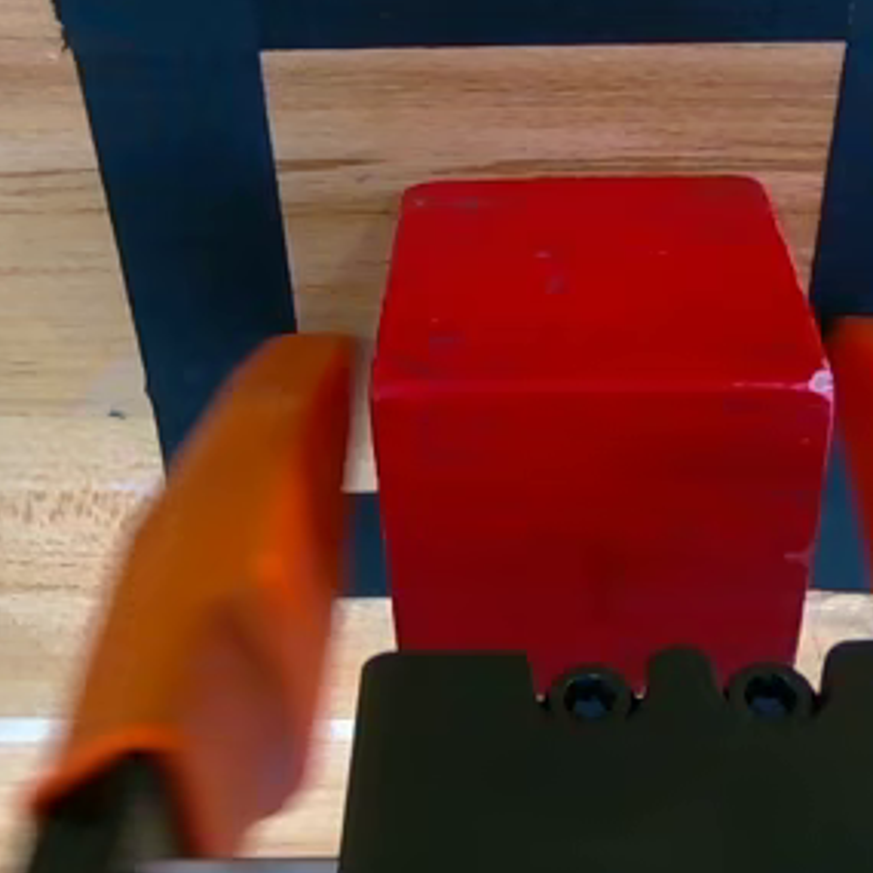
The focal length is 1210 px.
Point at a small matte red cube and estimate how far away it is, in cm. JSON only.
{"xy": [598, 418], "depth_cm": 10.3}
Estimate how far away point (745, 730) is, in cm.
6.5
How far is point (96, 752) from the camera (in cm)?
8.3
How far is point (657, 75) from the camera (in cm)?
13.0
